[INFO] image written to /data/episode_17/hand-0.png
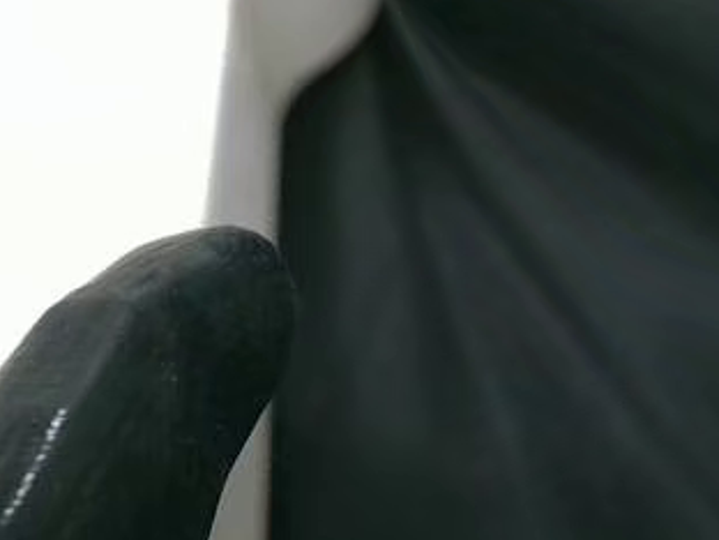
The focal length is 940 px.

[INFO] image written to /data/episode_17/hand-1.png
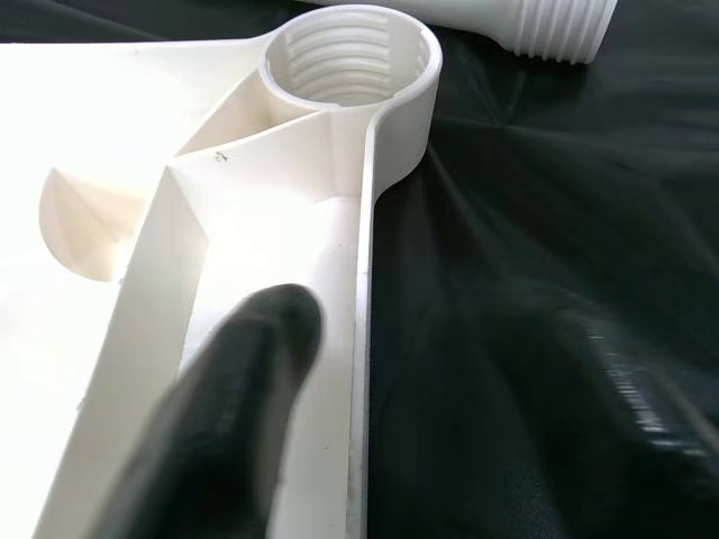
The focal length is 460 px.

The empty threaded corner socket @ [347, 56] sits 176 millimetres from the camera.
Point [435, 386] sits 120 millimetres from the camera.
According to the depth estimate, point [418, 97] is 148 millimetres from the camera.
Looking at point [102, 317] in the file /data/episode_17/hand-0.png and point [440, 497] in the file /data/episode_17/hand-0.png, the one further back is point [440, 497] in the file /data/episode_17/hand-0.png.
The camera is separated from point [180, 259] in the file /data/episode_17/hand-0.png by 88 millimetres.
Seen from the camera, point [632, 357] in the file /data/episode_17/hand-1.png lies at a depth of 61 millimetres.
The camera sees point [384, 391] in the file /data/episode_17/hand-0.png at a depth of 148 millimetres.
